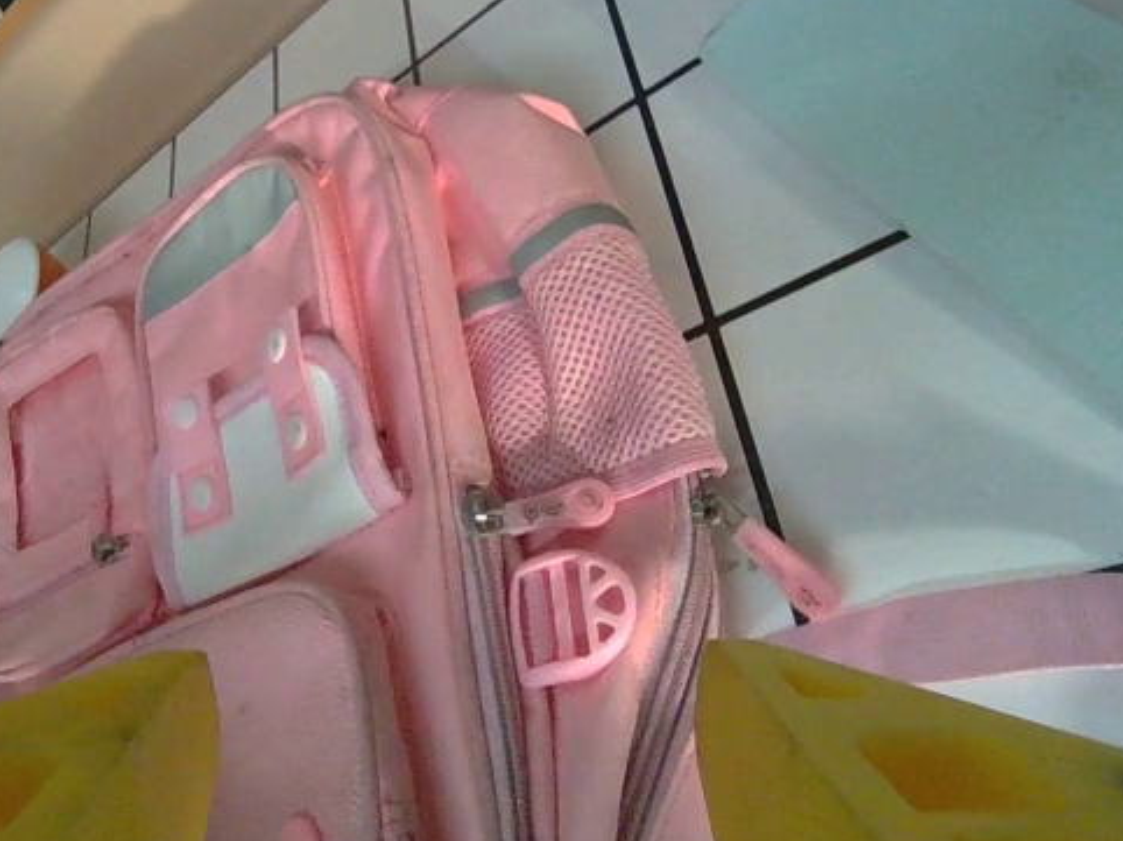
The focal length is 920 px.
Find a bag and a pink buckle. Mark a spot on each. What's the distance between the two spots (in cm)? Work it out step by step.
Bag: at (252, 439), depth ~ 33.0 cm
Pink buckle: at (574, 604), depth ~ 24.2 cm
Gap across the image ~ 10.8 cm
Depth gap = 33.0 - 24.2 = 8.8 cm
Distance = sqrt(gap across the image**2 + depth gap**2) = sqrt(10.8**2 + 8.8**2) = 13.9 cm
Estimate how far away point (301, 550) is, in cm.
30.4
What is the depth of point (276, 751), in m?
0.268
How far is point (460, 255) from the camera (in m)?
0.326
